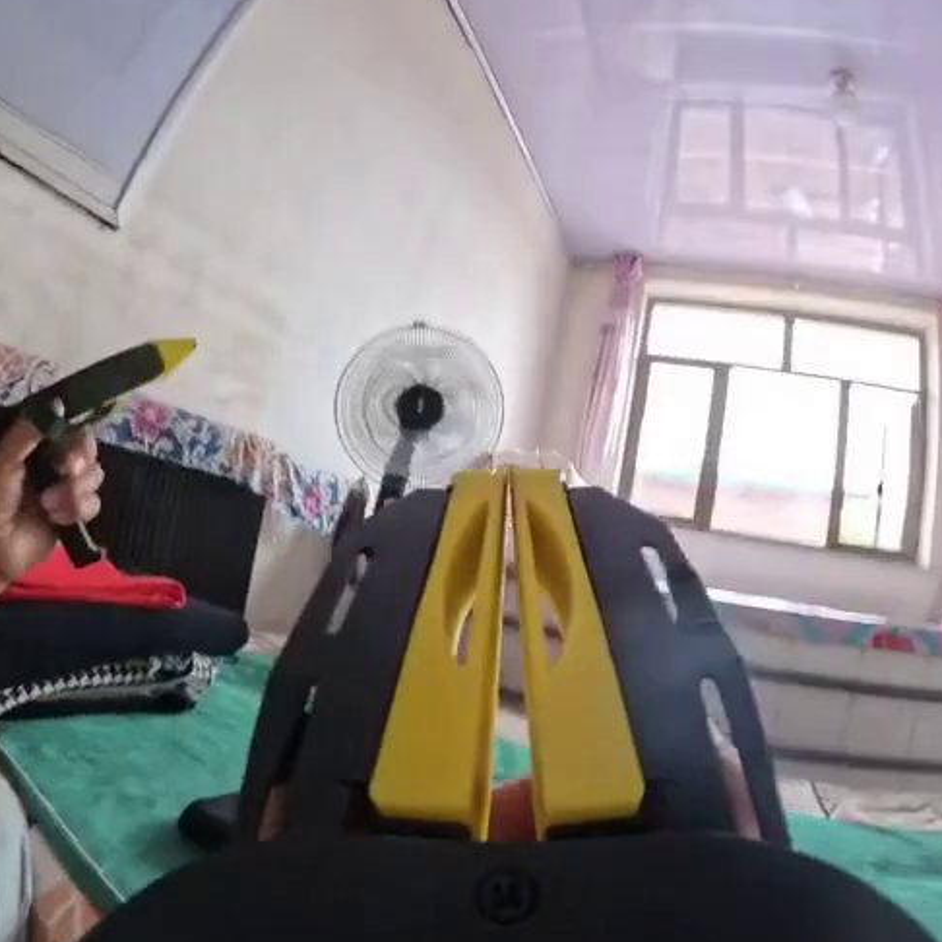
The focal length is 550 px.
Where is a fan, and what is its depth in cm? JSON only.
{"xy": [419, 402], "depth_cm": 208.6}
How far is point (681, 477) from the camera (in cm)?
515.4
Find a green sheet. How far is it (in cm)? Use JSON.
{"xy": [109, 795], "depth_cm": 61.8}
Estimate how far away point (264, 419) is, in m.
2.31
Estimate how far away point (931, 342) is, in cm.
461.3
